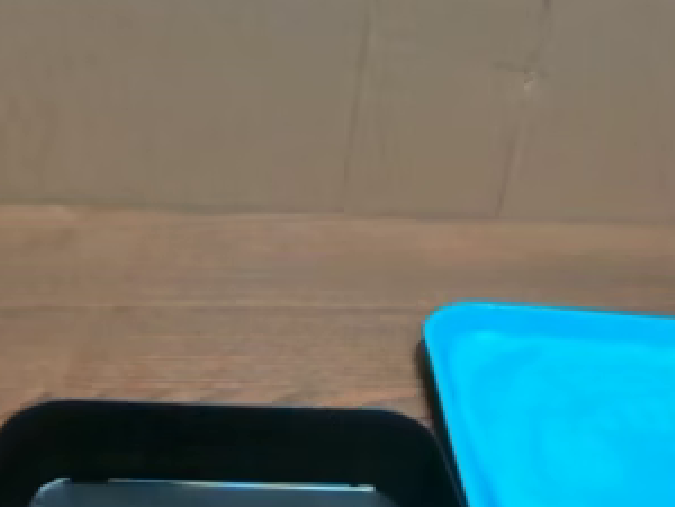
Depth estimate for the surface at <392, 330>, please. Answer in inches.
Close to 18.9 inches.

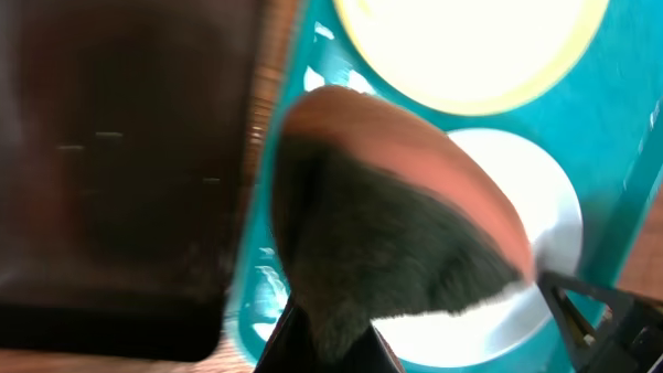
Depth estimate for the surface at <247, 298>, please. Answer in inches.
Close to 10.4 inches.

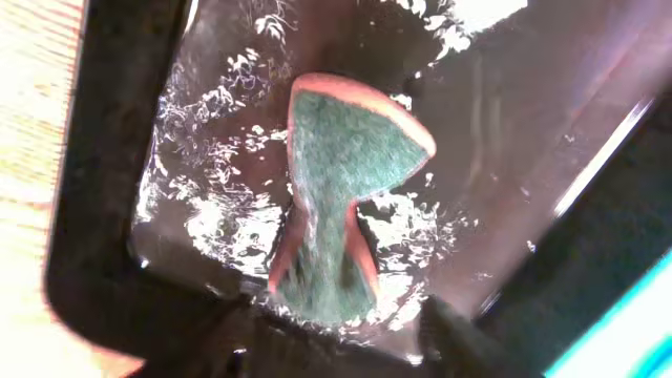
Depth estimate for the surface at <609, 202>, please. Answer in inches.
Close to 5.2 inches.

